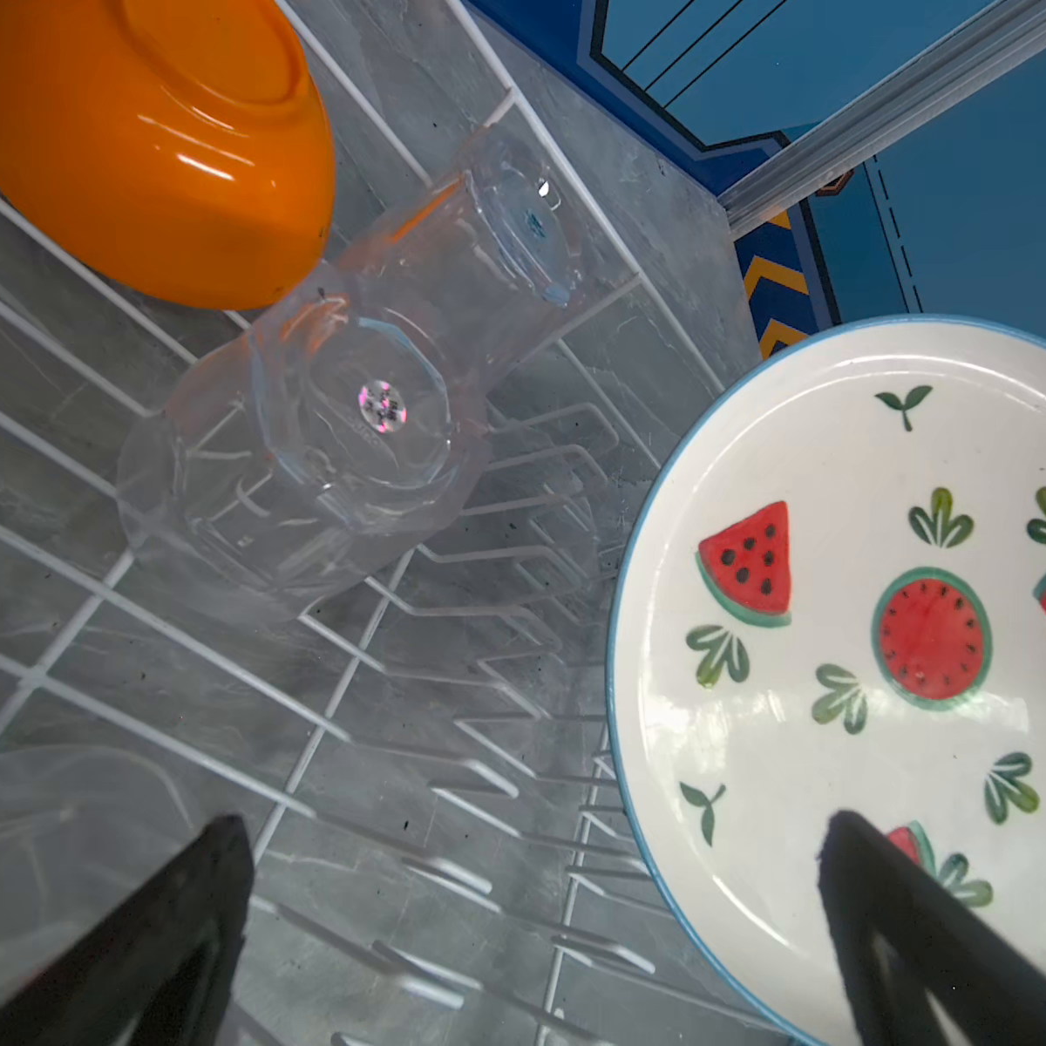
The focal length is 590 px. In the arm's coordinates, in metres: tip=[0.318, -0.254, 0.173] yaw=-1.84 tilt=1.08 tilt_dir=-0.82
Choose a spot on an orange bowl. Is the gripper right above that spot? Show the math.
Orange bowl: pixel (140, 114)
Spot straight below the gripper: (203, 808)
Error right in the image: about -0.073 m
Error up in the image: about 0.172 m
Image right, in the arm's axes = (cos(yaw), sin(yaw)) = (cos(-1.84), sin(-1.84)) = (-0.266, -0.964)
Image up, in the arm's axes = (-sin(yaw), cos(yaw)) = (0.964, -0.266)
Move = error right * image right + error up * image up = -0.073 * (-0.266, -0.964) + 0.172 * (0.964, -0.266) = (0.185, 0.025) m
Goal = tip + move = (0.318, -0.254) + (0.185, 0.025) = (0.503, -0.229) m
Distance to move = sqrt(0.185^2 + 0.025^2) = 0.187 m
Lined up (within 0.02 m)? 0.187 >= 0.02, so no
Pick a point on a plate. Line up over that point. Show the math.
Plate: pixel (931, 557)
Spot straight below the gripper: (203, 808)
Error right in the image: about 0.145 m
Error up in the image: about 0.070 m
Image right, in the arm's axes = (cos(yaw), sin(yaw)) = (cos(-1.84), sin(-1.84)) = (-0.266, -0.964)
Image up, in the arm's axes = (-sin(yaw), cos(yaw)) = (0.964, -0.266)
Move = error right * image right + error up * image up = 0.145 * (-0.266, -0.964) + 0.070 * (0.964, -0.266) = (0.029, -0.158) m
Goal = tip + move = (0.318, -0.254) + (0.029, -0.158) = (0.347, -0.412) m
Distance to move = sqrt(0.029^2 + (-0.158)^2) = 0.161 m
Already lined up (within 0.02 m)? 0.161 >= 0.02, so no
